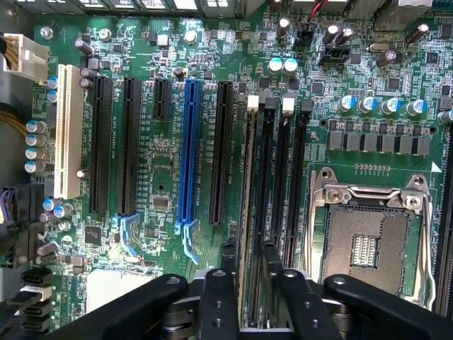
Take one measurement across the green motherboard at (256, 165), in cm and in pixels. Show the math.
True size ~ 22.1 cm
Edges: (102, 173), (446, 157)
Size in the image = sqrt((446 - 102)**2 + (173 - 157)**2) = 344 px
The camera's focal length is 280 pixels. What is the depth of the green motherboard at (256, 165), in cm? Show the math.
Distance from the camera = focal length * true size / size in the image = 280 * 22.1 / 344 = 18.0 cm
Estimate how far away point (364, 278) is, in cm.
17.7
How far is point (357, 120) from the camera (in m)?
0.174
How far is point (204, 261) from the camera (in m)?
0.188
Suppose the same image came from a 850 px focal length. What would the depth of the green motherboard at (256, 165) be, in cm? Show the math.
Distance from the camera = focal length * true size / size in the image = 850 * 22.1 / 344 = 54.6 cm
